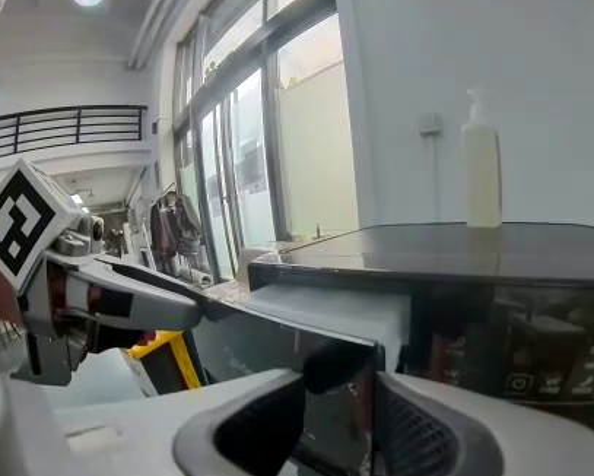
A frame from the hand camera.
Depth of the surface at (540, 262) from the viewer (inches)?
Looks like 4.0 inches.
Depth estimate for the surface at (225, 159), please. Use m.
Roughly 2.403 metres from the viewpoint.
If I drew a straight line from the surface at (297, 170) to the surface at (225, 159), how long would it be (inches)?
It comes to 42.7 inches.
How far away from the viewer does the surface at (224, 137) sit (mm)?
2371 millimetres.
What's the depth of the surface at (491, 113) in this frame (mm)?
About 576 millimetres.
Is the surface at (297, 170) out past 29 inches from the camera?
yes
